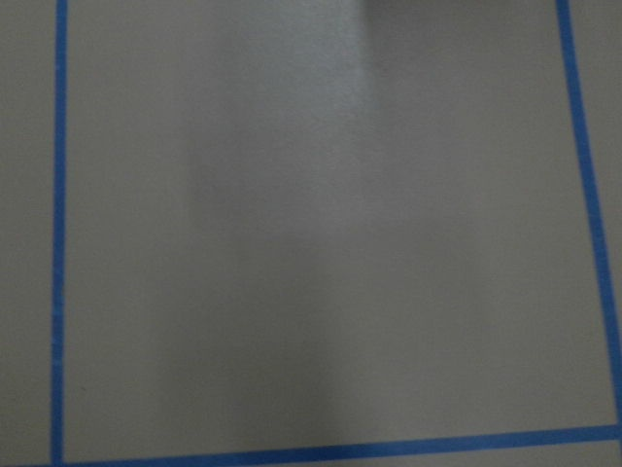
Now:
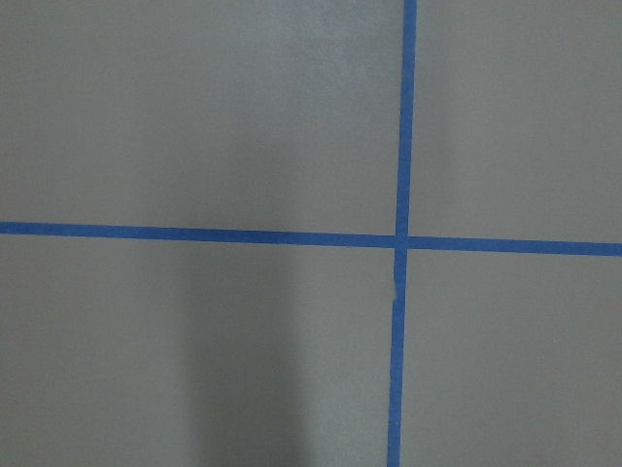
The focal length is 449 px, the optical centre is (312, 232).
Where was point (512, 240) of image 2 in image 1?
out of view
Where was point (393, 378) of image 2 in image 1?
out of view
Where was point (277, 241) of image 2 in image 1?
[473, 447]
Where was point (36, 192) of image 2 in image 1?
[189, 416]
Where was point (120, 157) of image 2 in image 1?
[280, 366]
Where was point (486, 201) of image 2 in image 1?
out of view
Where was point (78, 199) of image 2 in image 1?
[237, 420]
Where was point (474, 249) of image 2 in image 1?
out of view
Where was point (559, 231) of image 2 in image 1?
out of view
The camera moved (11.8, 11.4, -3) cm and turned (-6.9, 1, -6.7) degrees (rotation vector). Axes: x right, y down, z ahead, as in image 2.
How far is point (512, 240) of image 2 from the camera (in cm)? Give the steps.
In image 1: out of view, so can't triangulate
Estimated depth: about 35.1 cm
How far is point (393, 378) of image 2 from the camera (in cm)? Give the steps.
In image 1: out of view, so can't triangulate
Estimated depth: about 35.4 cm
